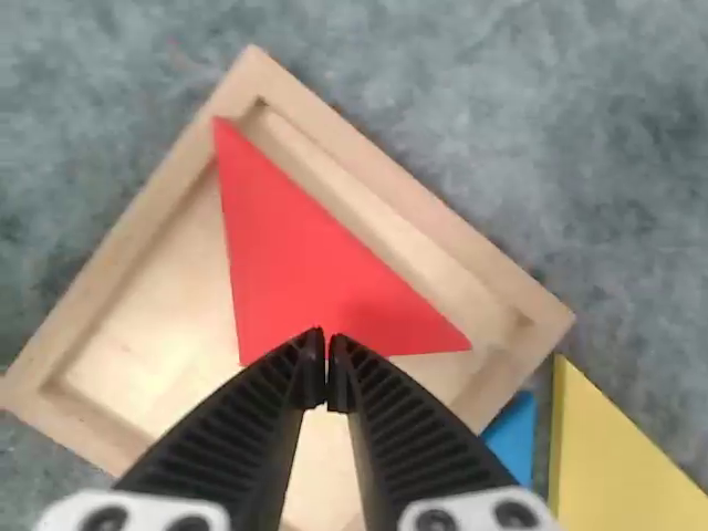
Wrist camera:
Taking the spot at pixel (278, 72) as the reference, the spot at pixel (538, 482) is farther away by 3.5 cm.
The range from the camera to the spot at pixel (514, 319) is 15.1 cm.
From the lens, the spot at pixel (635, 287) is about 15.8 cm away.
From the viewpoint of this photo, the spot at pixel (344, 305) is 14.7 cm away.
